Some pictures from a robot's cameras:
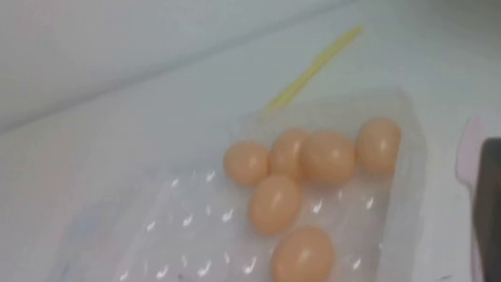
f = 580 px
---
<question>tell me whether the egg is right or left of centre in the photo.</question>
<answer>right</answer>
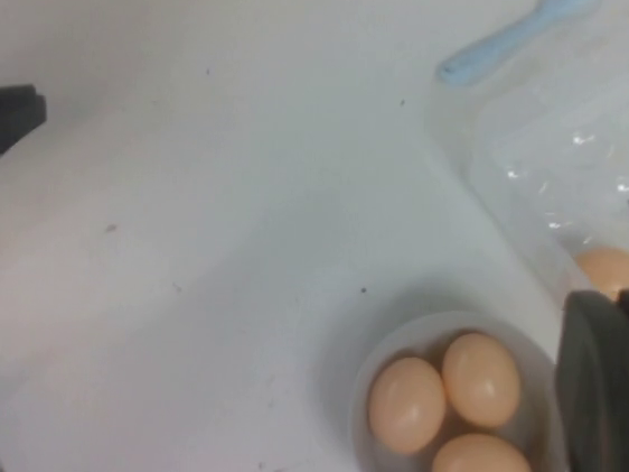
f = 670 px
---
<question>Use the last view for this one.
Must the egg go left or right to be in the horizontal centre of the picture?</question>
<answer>left</answer>
